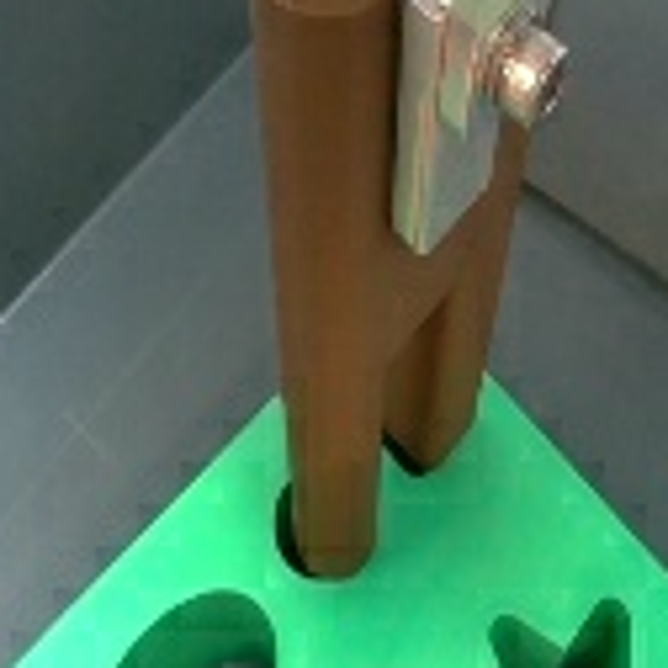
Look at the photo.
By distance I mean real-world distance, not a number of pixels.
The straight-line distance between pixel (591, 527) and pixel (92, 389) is 18.5 centimeters.
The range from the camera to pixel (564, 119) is 34.0 centimeters.
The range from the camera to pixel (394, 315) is 16.5 centimeters.
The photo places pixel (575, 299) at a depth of 33.1 centimeters.
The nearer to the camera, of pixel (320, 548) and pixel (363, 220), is pixel (363, 220).
